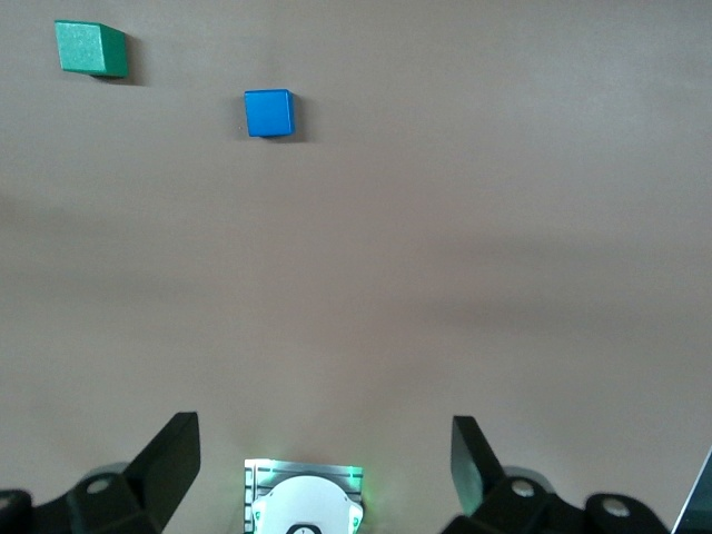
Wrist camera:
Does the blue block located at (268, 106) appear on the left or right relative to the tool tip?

Left.

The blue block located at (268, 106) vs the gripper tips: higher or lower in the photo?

Higher.

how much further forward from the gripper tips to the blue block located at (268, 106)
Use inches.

13.8 inches.

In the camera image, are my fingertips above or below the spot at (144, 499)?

Above.

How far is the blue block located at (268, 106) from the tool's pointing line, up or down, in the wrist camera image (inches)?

8.1 inches up.

